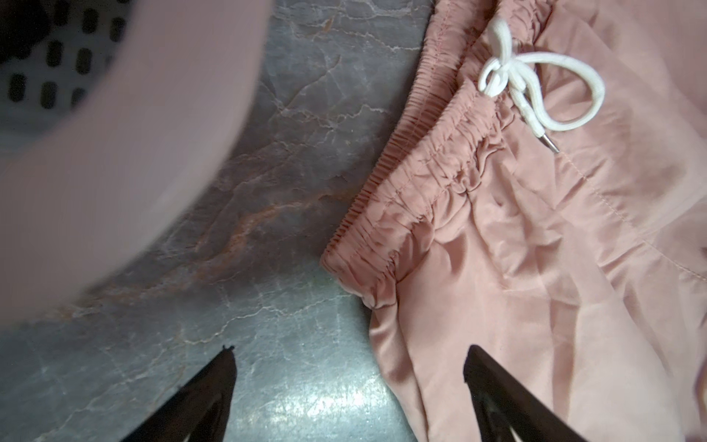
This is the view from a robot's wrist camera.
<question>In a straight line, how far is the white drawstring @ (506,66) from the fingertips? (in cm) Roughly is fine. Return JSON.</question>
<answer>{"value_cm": 17}</answer>
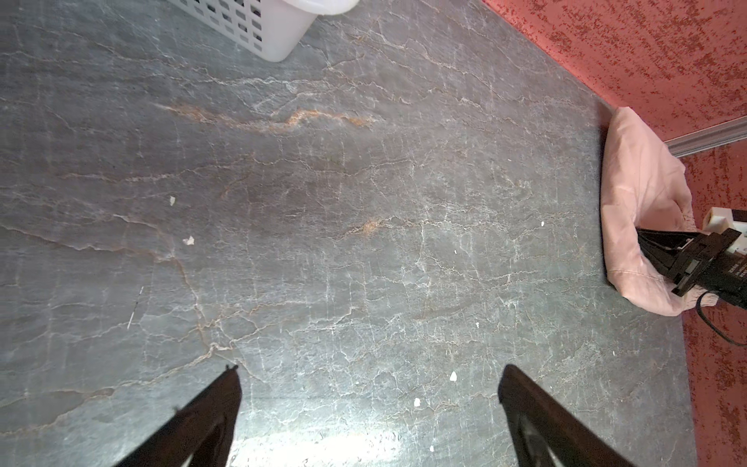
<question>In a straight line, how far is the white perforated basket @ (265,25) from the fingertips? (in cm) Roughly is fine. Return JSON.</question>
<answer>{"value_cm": 21}</answer>
